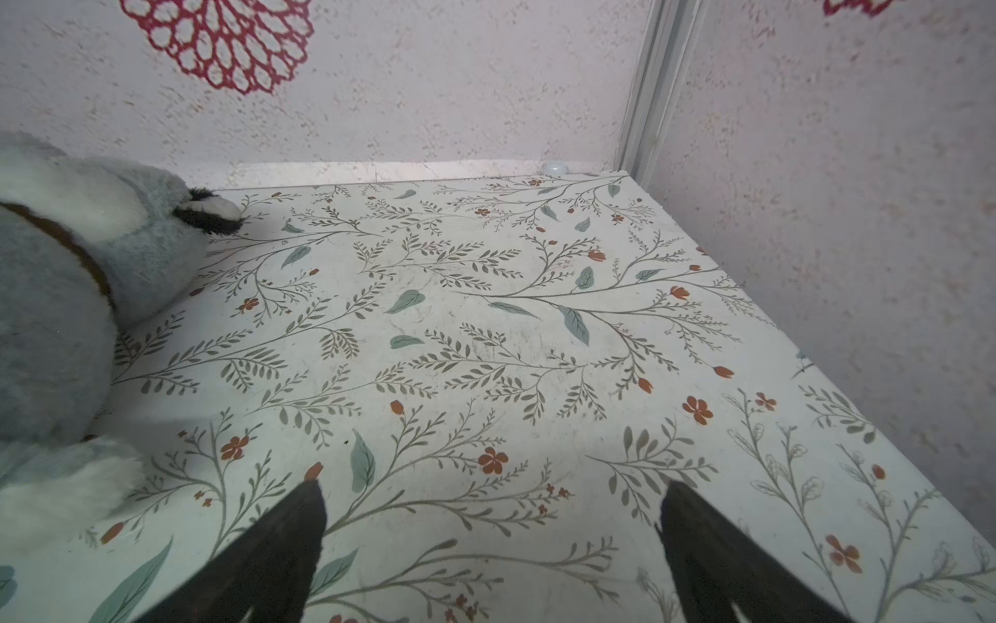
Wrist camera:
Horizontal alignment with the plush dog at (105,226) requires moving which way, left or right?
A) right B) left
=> B
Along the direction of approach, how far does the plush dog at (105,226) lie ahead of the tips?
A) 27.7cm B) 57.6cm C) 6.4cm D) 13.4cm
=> D
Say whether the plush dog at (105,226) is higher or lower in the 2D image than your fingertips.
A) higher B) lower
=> A
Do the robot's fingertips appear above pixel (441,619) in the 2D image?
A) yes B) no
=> A
